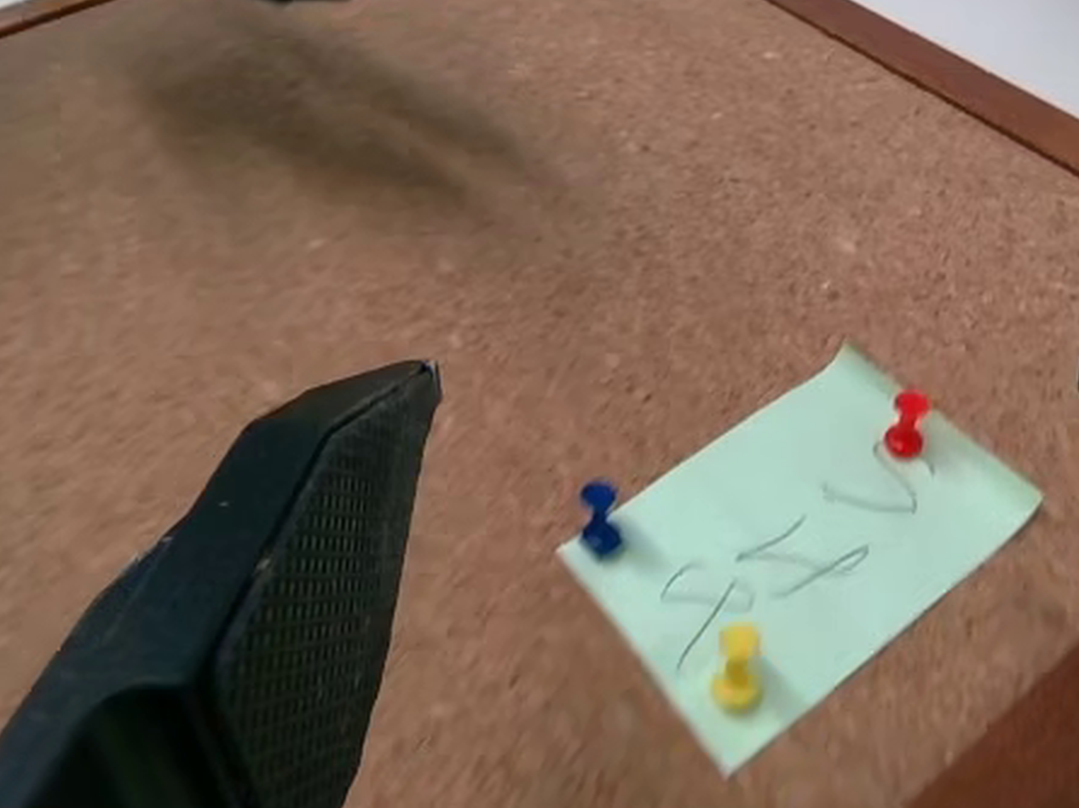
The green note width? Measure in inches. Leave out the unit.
2.0
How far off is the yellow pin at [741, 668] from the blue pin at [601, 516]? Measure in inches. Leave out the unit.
1.4
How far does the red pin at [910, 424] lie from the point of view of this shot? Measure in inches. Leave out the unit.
7.0
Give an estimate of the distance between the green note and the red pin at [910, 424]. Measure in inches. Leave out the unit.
1.3
